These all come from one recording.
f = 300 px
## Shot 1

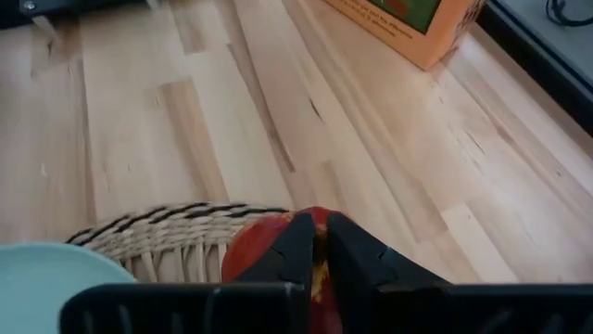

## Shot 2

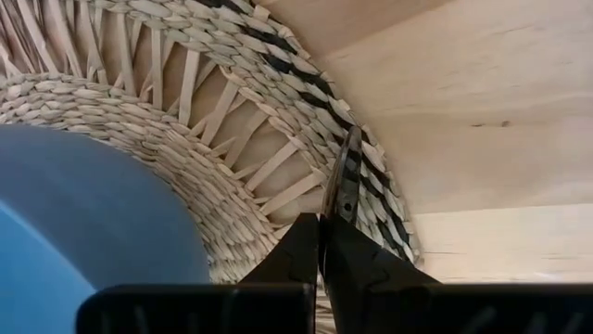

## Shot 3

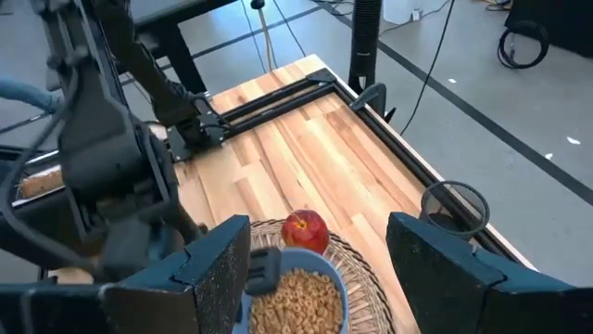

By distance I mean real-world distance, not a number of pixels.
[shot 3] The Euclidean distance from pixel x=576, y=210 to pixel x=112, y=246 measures 1.818 meters.
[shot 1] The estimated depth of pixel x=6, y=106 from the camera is 0.259 meters.
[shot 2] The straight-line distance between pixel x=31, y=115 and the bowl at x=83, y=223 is 0.131 meters.
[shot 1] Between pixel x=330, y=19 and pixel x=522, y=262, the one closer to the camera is pixel x=522, y=262.
